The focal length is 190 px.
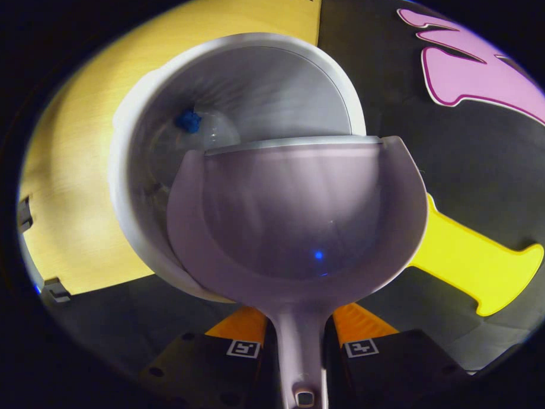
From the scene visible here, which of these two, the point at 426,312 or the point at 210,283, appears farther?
the point at 426,312

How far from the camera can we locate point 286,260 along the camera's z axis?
15.1cm

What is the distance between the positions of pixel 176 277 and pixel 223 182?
0.104 meters

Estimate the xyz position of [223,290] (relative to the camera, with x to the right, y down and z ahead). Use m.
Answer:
(-0.036, 0.067, 0.117)

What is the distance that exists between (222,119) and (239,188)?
0.112 meters

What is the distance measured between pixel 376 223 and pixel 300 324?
11.2 cm

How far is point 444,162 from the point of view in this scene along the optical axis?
0.752 feet

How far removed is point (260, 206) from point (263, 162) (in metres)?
0.046

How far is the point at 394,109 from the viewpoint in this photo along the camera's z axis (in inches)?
11.22

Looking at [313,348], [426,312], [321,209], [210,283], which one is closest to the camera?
[313,348]

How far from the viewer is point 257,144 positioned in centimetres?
17.1

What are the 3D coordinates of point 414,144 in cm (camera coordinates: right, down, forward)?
(26.9, -13.9, 27.4)

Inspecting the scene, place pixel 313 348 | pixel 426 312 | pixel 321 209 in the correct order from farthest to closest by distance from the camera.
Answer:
1. pixel 426 312
2. pixel 321 209
3. pixel 313 348

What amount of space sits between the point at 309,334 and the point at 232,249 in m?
0.103

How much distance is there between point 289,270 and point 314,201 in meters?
0.070

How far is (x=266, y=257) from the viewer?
0.507 feet

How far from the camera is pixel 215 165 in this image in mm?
177

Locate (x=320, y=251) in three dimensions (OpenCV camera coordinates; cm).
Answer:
(3.9, 4.4, 14.8)

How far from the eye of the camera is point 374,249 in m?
0.134

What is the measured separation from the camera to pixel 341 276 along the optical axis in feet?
0.431

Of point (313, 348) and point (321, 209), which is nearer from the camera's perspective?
point (313, 348)

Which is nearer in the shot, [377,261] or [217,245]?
[377,261]

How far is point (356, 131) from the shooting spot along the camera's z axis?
15.9 cm
